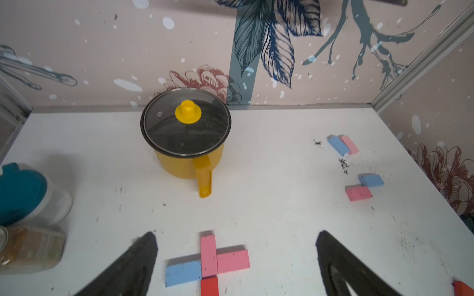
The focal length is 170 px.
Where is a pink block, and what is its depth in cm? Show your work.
Position in the image: (232, 261)
Opposite edges: (217, 264), (248, 258)
Size in pixels = sqrt((248 - 217)**2 + (264 - 258)**2) = 32 px
Physical size ~ 5.9 cm
Depth = focal length * physical size / size in pixels = 170 * 5.9 / 32 = 31.3 cm
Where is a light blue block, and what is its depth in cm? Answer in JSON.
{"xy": [369, 180], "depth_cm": 46.2}
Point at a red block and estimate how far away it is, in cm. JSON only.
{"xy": [209, 286], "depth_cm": 28.8}
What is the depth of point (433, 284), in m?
0.36
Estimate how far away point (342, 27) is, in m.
0.45
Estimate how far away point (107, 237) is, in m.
0.31
